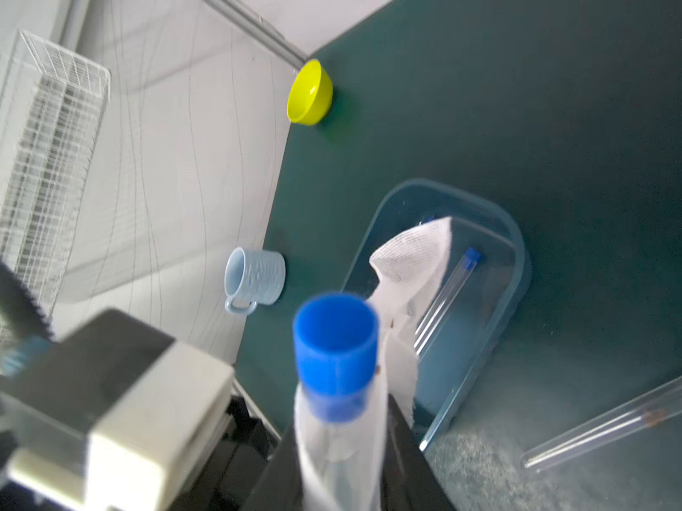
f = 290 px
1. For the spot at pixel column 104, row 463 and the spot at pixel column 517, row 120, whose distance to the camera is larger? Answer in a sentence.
The spot at pixel column 517, row 120 sits farther back.
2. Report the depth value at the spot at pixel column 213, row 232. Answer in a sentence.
I'd say 629 mm.
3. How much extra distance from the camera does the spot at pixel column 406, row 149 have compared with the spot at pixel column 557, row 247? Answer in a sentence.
My estimate is 148 mm.
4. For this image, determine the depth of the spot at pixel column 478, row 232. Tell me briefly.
Looks like 299 mm.
